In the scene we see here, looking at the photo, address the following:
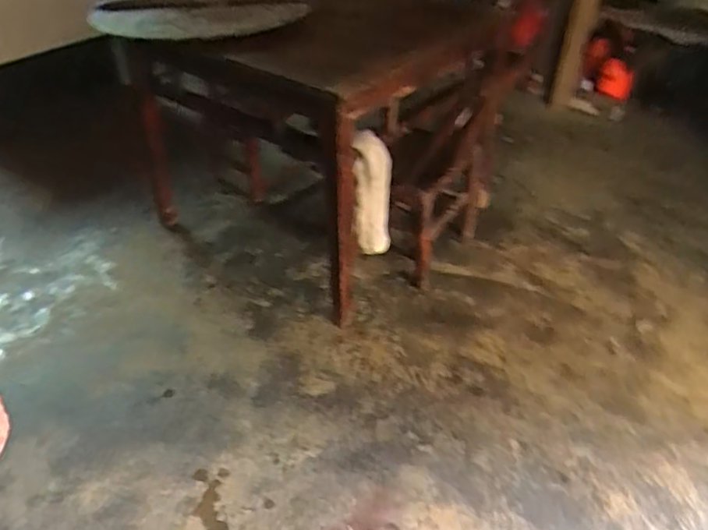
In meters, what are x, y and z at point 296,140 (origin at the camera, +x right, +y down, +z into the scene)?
(-0.136, -0.296, 1.355)

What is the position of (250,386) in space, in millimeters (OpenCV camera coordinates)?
(-249, 292, 1372)

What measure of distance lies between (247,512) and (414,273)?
0.822 metres

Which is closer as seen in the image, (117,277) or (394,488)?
(394,488)

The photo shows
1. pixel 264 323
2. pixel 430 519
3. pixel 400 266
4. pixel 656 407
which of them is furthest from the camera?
pixel 400 266

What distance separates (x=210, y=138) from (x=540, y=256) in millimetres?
1171

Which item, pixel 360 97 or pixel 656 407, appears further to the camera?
pixel 656 407

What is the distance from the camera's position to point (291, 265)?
1.712 meters

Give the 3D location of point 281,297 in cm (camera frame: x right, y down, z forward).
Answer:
(-20.6, 9.1, 160.5)

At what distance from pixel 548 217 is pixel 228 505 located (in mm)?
1486

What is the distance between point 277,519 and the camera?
1.131 m

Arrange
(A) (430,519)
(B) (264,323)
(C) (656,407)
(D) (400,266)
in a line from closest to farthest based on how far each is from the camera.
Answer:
(A) (430,519) → (C) (656,407) → (B) (264,323) → (D) (400,266)

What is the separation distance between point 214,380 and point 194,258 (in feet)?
1.435

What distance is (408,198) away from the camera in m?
1.508

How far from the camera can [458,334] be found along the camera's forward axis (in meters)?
1.507

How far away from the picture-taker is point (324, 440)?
1261mm

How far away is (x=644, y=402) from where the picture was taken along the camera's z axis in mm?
1346

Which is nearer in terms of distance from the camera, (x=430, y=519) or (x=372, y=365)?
(x=430, y=519)

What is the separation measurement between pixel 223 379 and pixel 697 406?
111.2 cm

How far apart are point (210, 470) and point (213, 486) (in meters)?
0.041

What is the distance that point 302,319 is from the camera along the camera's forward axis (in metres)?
1.554

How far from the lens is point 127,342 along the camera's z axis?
4.787 ft

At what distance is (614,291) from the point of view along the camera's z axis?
1.627 m
